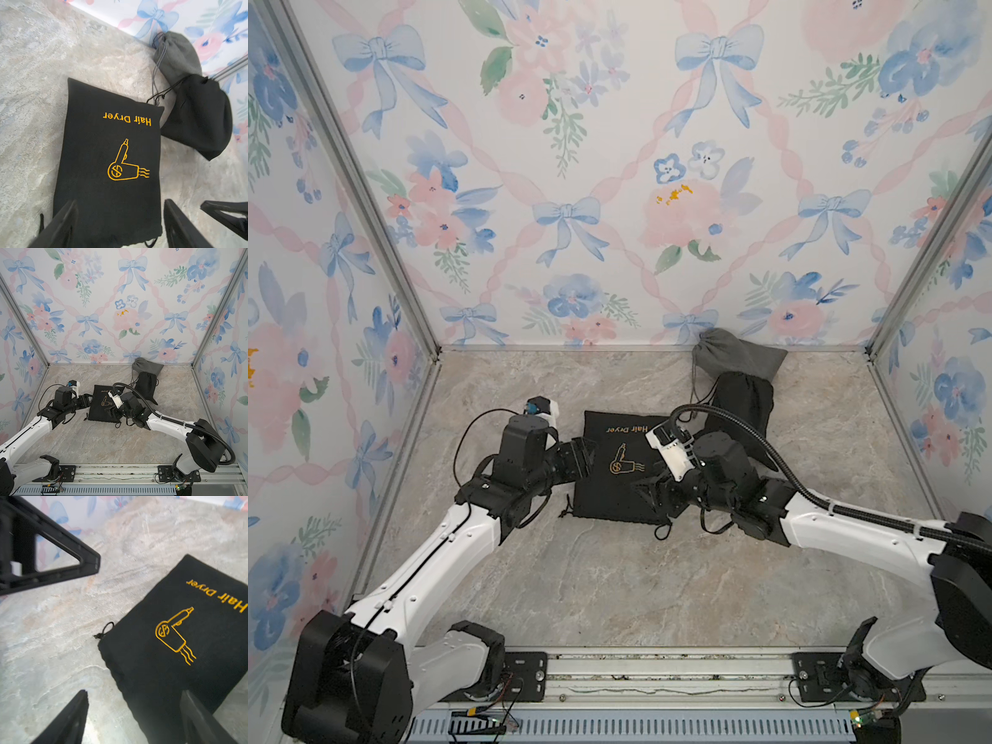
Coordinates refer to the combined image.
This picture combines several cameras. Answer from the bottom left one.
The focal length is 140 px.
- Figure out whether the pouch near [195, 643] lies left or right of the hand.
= right
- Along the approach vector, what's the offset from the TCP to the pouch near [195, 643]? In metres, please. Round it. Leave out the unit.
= 0.13
